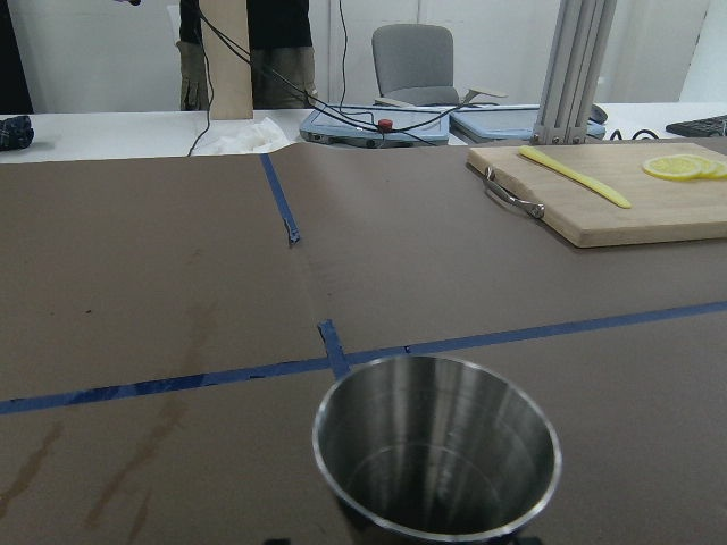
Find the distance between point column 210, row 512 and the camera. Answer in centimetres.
21.7 centimetres.
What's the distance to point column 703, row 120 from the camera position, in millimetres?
Close to 1308 millimetres.
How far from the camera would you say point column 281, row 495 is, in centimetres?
That's 22.6 centimetres.
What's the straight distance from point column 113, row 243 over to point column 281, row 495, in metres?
Looks like 0.283 metres.
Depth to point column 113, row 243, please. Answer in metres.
I'd say 0.422 metres.
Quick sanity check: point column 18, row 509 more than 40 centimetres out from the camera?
no
